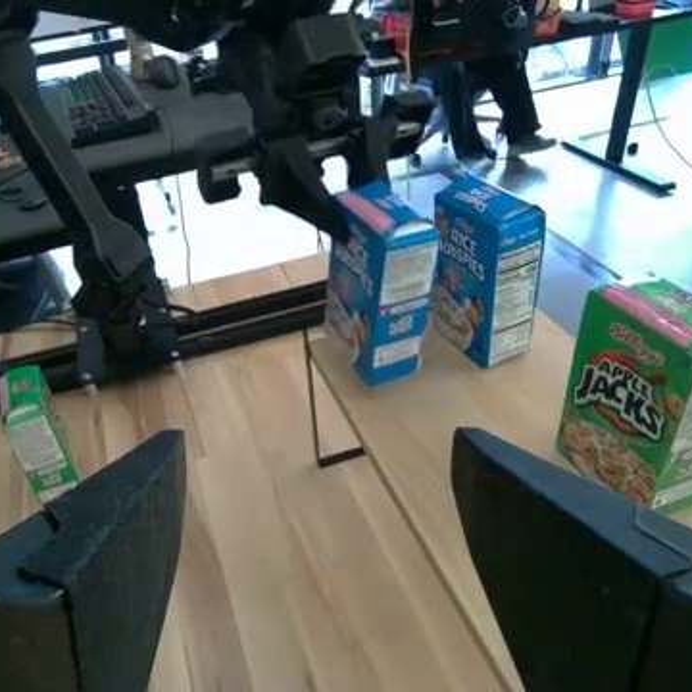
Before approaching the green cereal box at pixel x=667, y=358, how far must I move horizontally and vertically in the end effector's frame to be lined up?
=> Right by 184 millimetres, down by 56 millimetres
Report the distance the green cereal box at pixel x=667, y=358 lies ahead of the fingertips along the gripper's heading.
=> 184 millimetres
